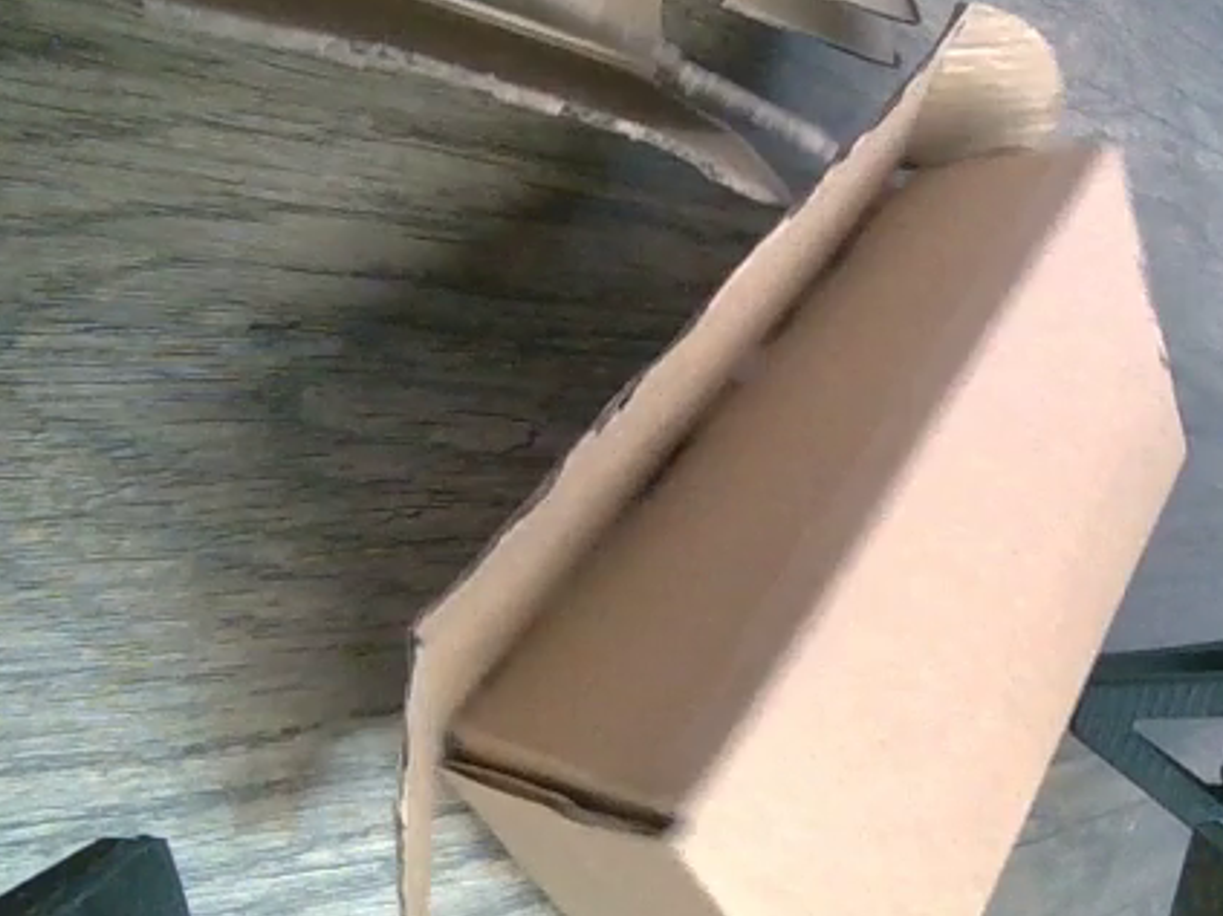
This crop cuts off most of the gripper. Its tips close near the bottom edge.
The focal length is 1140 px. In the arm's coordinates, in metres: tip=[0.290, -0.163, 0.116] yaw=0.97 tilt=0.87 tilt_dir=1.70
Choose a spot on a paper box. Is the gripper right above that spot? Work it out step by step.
Paper box: pixel (865, 622)
Where the gripper would land: (220, 765)
Offset right in the picture: about 0.077 m
Offset up in the picture: about 0.022 m
Picture right, in the arm's axes = (cos(yaw), sin(yaw)) = (cos(0.97), sin(0.97)) = (0.565, 0.825)
Picture up, in the arm's axes = (-sin(yaw), cos(yaw)) = (-0.825, 0.565)
Move = offset right * picture right + offset up * picture up = 0.077 * (0.565, 0.825) + 0.022 * (-0.825, 0.565) = (0.025, 0.076) m
New position = tip + move = (0.290, -0.163) + (0.025, 0.076) = (0.315, -0.087) m
Length of the move = sqrt(0.025^2 + 0.076^2) = 0.080 m
Lined up (within 0.02 m)? 0.080 >= 0.02, so no
